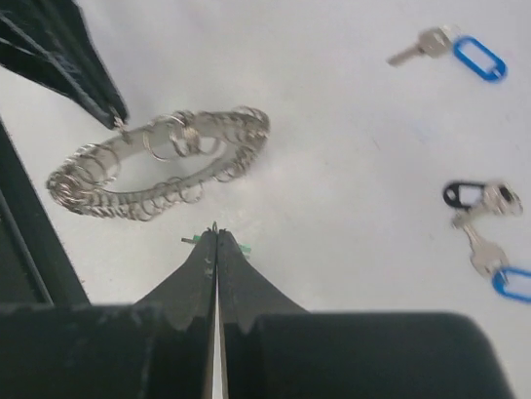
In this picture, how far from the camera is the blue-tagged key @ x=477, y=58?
approximately 31.4 centimetres
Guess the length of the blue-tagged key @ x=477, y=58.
approximately 4.9 centimetres
